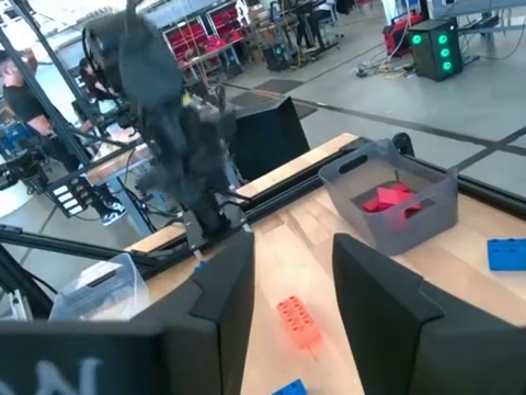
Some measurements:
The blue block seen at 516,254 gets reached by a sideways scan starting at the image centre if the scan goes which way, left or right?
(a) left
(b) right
b
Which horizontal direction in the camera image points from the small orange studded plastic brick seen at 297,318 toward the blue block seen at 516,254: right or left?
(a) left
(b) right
b
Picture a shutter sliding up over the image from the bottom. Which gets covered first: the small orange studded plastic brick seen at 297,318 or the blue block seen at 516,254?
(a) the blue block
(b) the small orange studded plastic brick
b
